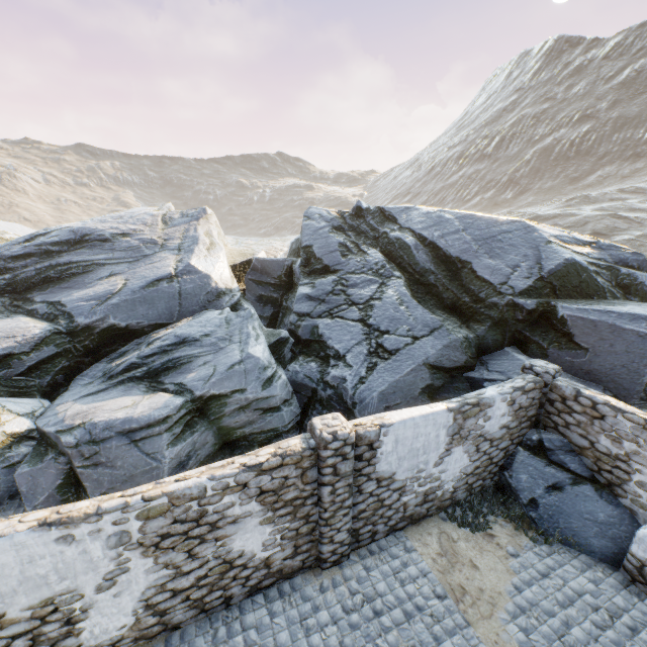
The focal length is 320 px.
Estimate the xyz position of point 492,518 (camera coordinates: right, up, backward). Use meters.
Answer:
(4.07, -4.68, -7.78)

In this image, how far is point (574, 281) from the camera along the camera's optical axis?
10992mm

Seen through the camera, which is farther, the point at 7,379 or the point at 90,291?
the point at 90,291

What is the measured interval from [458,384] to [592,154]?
239 feet

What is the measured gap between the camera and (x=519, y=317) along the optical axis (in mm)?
10281

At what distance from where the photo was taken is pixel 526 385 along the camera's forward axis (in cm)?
785

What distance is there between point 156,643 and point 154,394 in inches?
208

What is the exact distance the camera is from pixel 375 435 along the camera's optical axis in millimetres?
6234

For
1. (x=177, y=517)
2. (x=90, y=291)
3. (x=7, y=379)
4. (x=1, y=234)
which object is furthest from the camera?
(x=1, y=234)

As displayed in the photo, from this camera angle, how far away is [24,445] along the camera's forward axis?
28.5ft

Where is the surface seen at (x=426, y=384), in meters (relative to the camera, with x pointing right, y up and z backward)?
(3.02, -1.80, -9.53)

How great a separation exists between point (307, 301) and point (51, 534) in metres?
9.36

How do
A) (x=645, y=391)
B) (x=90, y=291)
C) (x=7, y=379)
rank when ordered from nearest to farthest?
(x=645, y=391) < (x=7, y=379) < (x=90, y=291)

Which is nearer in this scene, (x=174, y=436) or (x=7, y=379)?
(x=174, y=436)

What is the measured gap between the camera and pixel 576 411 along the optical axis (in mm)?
7598

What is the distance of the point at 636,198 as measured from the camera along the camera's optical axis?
3931cm

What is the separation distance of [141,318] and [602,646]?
14.4m

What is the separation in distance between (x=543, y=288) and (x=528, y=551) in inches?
300

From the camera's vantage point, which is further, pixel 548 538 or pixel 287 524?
pixel 548 538

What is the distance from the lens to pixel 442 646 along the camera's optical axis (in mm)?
5477

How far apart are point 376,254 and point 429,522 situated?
943 centimetres

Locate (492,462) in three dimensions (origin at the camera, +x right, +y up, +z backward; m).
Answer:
(4.31, -3.53, -8.23)

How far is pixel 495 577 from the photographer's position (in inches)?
256
